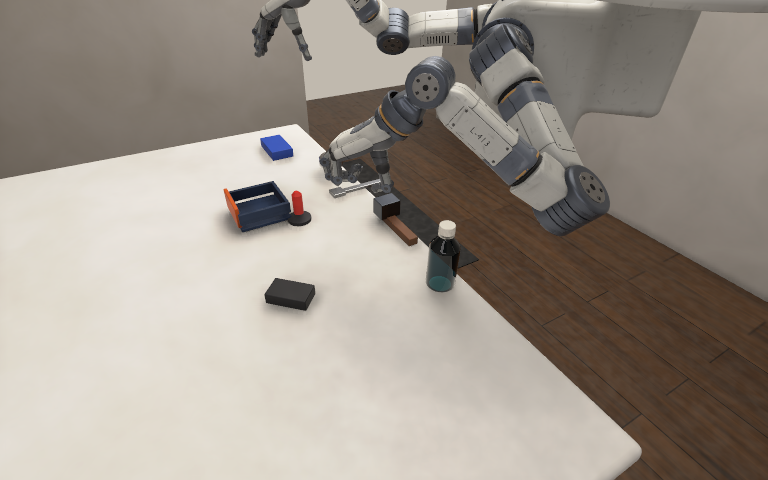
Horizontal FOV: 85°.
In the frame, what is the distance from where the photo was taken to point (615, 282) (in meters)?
1.949

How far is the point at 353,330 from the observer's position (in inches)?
26.97

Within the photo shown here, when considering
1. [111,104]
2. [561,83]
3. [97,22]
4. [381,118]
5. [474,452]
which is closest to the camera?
[474,452]

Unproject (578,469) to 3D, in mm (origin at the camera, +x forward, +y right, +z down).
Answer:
(515, 237, 280)

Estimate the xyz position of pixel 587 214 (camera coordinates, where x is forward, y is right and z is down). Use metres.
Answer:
(0.568, 0.273, -0.034)

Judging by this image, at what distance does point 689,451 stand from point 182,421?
150.5 cm

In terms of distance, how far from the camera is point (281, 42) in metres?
2.523

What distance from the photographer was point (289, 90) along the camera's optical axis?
2700mm

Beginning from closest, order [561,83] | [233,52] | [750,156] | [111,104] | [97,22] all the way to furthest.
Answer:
1. [561,83]
2. [750,156]
3. [97,22]
4. [111,104]
5. [233,52]

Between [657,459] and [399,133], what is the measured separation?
1365 millimetres

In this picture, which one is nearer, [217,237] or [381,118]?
[381,118]

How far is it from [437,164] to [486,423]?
2449mm

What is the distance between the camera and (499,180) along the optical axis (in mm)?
2712

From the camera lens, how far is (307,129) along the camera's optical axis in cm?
290.6

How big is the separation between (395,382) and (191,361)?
30.6cm

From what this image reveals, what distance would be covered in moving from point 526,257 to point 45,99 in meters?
2.517

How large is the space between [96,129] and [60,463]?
228.9 cm

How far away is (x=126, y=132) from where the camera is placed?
236.2 centimetres

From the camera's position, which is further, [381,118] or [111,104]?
[111,104]

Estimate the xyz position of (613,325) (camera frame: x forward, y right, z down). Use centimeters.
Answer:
(173.8, 94.5, 35.2)

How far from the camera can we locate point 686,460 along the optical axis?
130.1cm

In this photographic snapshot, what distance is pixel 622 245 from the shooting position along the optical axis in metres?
2.178

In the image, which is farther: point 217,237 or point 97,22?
point 97,22
